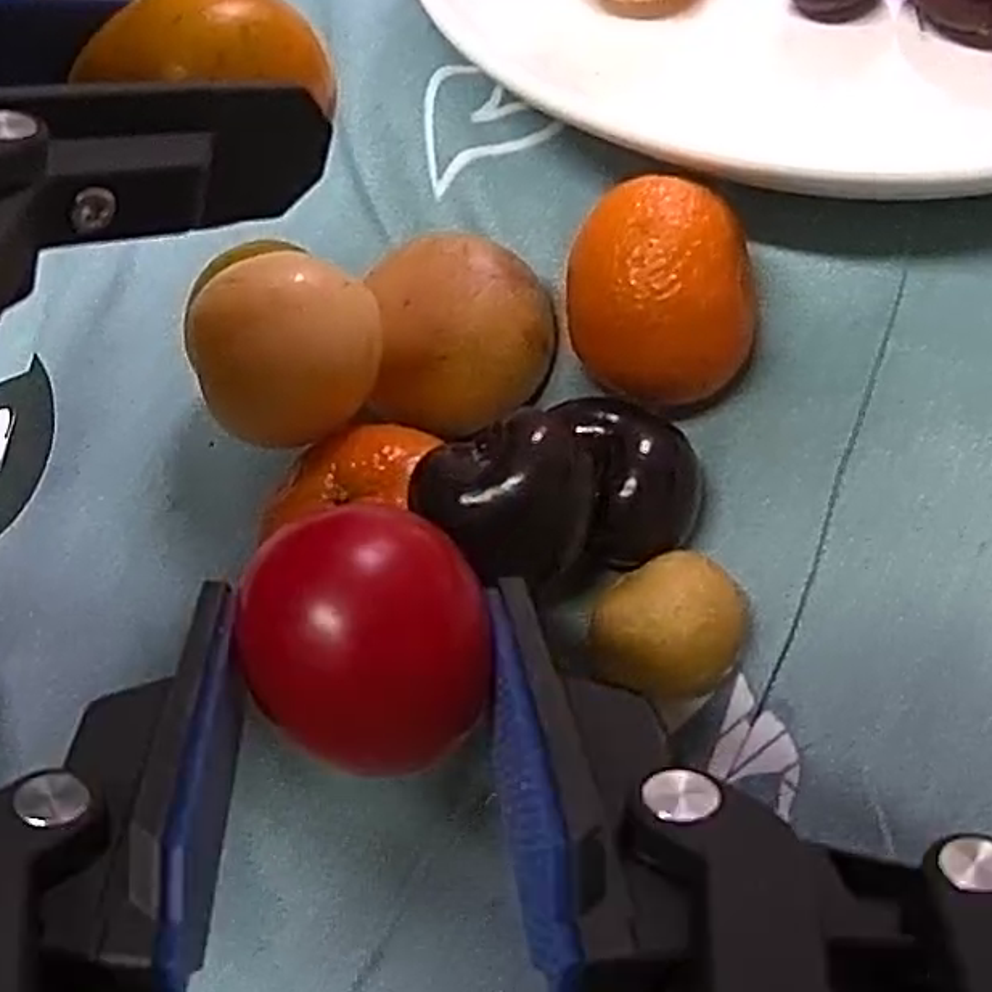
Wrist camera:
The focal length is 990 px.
Starting from the middle of the photo, should the arm slide right or left to touch the small yellow fruit near (664, 629)? right
Suppose a sound pulse were emitted from the camera. Which would it hit sooner, the red tomato near (360, 629) or the small yellow fruit near (664, 629)? the red tomato
Of the two sideways gaps around the small yellow fruit near (664, 629), is the gap to the left border the larger one? yes
